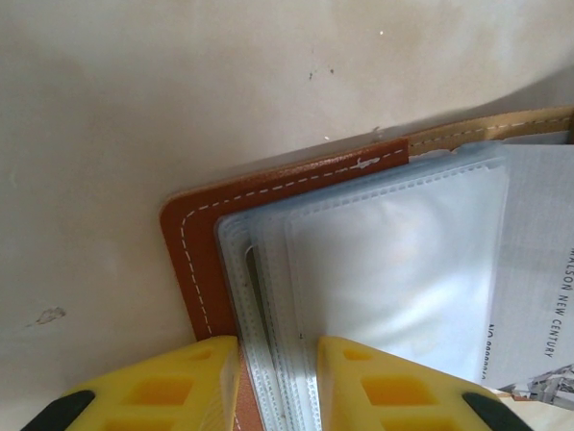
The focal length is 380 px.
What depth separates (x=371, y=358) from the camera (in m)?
0.077

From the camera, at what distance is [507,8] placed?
0.285 ft

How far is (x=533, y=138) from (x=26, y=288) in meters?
0.120

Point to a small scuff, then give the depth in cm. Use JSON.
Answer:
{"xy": [49, 316], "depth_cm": 7.6}

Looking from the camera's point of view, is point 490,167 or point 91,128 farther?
point 490,167

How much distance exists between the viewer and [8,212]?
0.066 meters

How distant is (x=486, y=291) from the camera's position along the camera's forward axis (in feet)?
0.343

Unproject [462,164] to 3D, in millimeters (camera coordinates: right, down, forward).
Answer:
(39, -11, 84)

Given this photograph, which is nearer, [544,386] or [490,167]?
[490,167]

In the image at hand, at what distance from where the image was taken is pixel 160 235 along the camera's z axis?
78 millimetres

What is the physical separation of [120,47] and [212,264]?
44 mm

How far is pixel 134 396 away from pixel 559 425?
0.222 m

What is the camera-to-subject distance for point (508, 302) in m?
0.107

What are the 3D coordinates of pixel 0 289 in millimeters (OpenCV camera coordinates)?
(-55, 14, 70)

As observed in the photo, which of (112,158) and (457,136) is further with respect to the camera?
(457,136)

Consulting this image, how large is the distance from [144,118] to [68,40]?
0.054 ft

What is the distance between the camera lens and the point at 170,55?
6.6cm

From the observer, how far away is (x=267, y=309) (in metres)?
0.085
